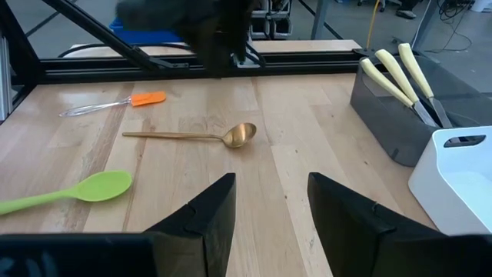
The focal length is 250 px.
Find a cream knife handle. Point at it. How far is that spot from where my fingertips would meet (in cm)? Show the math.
Where the fingertips would meet: at (272, 183), depth ≈ 10.9 cm
Cream knife handle: at (370, 68), depth ≈ 41.6 cm
Ahead = object depth − fingertip depth = 41.6 − 10.9 = 30.7 cm
Right of the fingertips ≈ 19.5 cm
Down from the fingertips ≈ -13.9 cm
Total distance = √(ahead² + right² + down²) = √(30.7² + 19.5² + (-13.9)²) = 38.9 cm
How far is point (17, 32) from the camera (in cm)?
42.2
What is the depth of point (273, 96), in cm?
47.7
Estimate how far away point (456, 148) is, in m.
0.315
